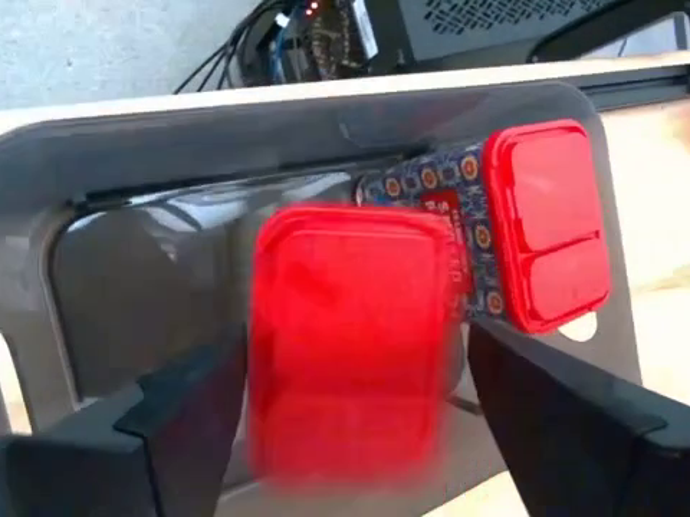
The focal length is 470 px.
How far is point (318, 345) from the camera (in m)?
0.082
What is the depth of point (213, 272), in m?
0.185
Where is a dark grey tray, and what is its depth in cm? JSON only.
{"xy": [105, 210], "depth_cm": 16.8}
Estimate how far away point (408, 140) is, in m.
0.188
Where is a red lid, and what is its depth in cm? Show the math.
Location: (542, 193)
Edge pixels: (531, 126), (564, 322)
Apparent size = √((564 − 531)² + (322 − 126)²) = 199 px
True size ≈ 6.3 cm
Depth = focal length × true size ÷ apparent size = 470 × 6.3 ÷ 199 = 14.9 cm
